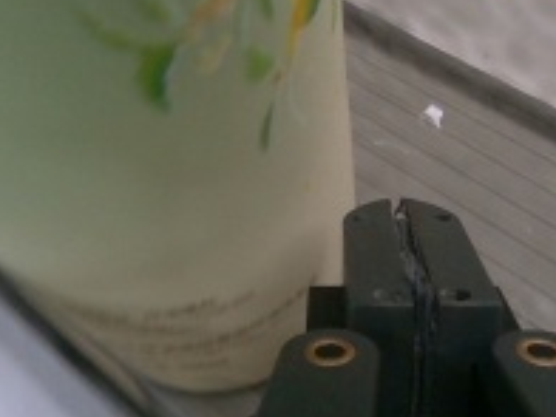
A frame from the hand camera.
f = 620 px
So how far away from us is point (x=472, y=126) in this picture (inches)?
7.9 inches from the camera.
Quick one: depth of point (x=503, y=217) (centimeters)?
18.2 centimeters.
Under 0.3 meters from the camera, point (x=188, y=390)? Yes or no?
Yes
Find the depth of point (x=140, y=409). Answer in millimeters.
I'd estimate 172 millimeters.
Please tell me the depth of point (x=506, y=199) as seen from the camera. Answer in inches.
About 7.3 inches.
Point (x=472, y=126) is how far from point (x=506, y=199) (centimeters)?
3.0 centimeters or so.
